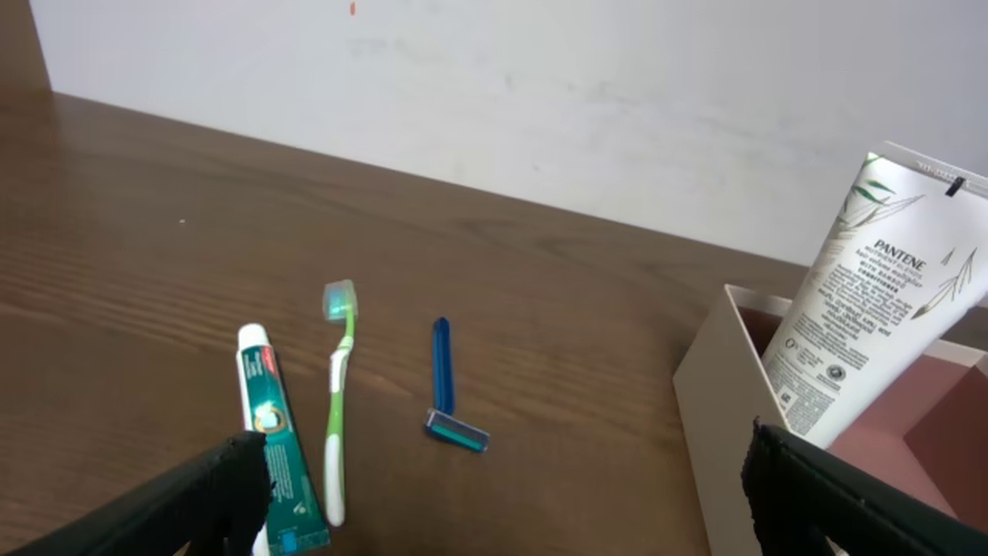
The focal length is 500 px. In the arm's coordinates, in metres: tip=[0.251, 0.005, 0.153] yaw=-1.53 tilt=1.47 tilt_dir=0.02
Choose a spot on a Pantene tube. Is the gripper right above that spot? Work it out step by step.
Pantene tube: at (872, 294)
Spot straight below the gripper: below the image
Gap right in the image ≈ 0.184 m
Gap up in the image ≈ 0.133 m
Image right, in the arm's axes = (cos(yaw), sin(yaw)) = (cos(-1.53), sin(-1.53)) = (0.041, -0.999)
Image up, in the arm's axes = (-sin(yaw), cos(yaw)) = (0.999, 0.041)
Move = gap right * image right + gap up * image up = 0.184 * (0.041, -0.999) + 0.133 * (0.999, 0.041) = (0.140, -0.178) m
Goal = tip + move = (0.251, 0.005) + (0.140, -0.178) = (0.391, -0.173) m
Length of the move = sqrt(0.140^2 + (-0.178)^2) = 0.226 m
Lined up (within 0.02 m)? 0.226 >= 0.02, so no
